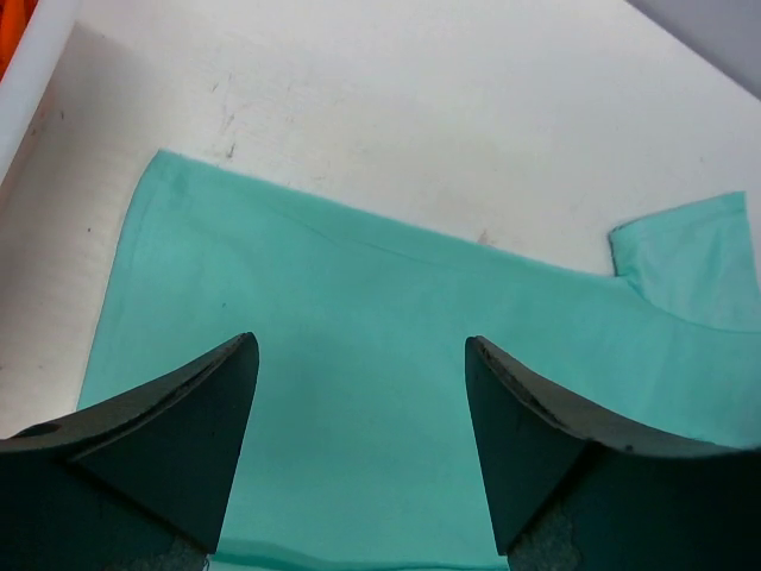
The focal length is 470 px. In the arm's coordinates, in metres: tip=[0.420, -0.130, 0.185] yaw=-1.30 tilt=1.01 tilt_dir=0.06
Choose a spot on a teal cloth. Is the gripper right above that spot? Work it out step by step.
Teal cloth: pixel (358, 476)
Where the gripper would land: (291, 337)
Error right in the image ~ 0.047 m
Error up in the image ~ -0.095 m
Image right, in the arm's axes = (cos(yaw), sin(yaw)) = (cos(-1.30), sin(-1.30)) = (0.267, -0.964)
Image up, in the arm's axes = (-sin(yaw), cos(yaw)) = (0.964, 0.267)
Move = error right * image right + error up * image up = 0.047 * (0.267, -0.964) + (-0.095) * (0.964, 0.267) = (-0.079, -0.071) m
Target = tip + move = (0.420, -0.130) + (-0.079, -0.071) = (0.341, -0.201) m
Length of the move = sqrt((-0.079)**2 + (-0.071)**2) = 0.106 m
Lined up (within 0.02 m)? 0.106 >= 0.02, so no
